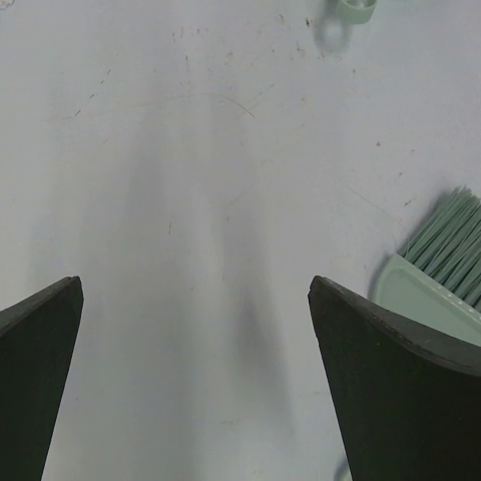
Operator: Find the distance between the green brush at (450,280) and the camera. A rough figure will do. Reply in plain English.
Robot: The camera is 24 cm from the green brush at (450,280).
Operator: With respect to the gripper, is the green brush at (450,280) located on the left or on the right? Reply in plain English.
Robot: Should be right.
